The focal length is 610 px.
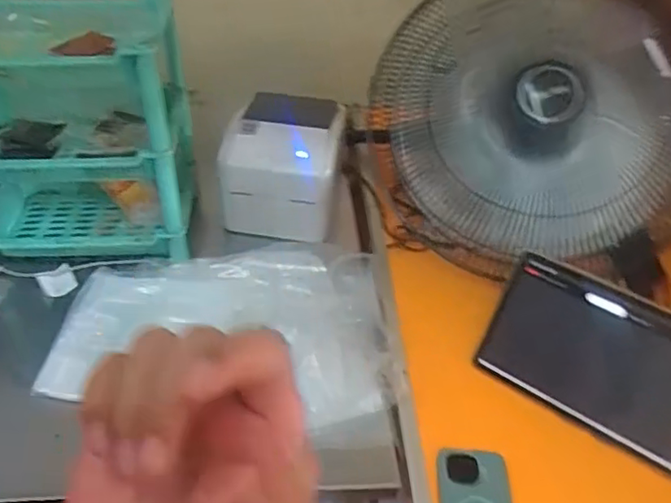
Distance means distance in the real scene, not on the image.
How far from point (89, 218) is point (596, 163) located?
78.1 centimetres

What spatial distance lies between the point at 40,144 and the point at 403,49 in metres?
0.608

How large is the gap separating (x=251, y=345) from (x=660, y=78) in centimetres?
78.8

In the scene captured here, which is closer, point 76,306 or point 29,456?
point 29,456

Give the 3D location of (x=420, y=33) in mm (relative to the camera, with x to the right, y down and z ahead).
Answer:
(140, -361, 1005)

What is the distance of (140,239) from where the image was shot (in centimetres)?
87.9

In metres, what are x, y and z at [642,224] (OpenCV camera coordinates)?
(0.439, -0.039, 0.889)

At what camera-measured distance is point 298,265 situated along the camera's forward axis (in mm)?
891

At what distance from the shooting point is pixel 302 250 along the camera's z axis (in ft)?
2.950

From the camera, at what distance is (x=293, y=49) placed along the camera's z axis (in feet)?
5.218

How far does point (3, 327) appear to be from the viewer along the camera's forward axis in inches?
31.45

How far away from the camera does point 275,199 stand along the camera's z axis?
3.043 ft

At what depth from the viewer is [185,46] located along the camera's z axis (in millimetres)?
1487

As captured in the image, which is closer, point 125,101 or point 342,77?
point 125,101

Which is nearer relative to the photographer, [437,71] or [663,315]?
[663,315]

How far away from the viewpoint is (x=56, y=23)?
84.6 centimetres

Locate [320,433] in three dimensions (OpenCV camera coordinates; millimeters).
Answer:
(-17, 209, 703)

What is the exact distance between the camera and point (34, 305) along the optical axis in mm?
831

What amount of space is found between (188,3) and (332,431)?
113.5cm

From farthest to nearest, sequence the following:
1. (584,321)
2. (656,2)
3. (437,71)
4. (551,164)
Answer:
(437,71), (551,164), (656,2), (584,321)

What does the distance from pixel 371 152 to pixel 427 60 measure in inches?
8.69

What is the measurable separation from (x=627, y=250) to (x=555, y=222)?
4.36 inches

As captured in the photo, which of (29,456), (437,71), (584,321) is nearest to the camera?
(29,456)
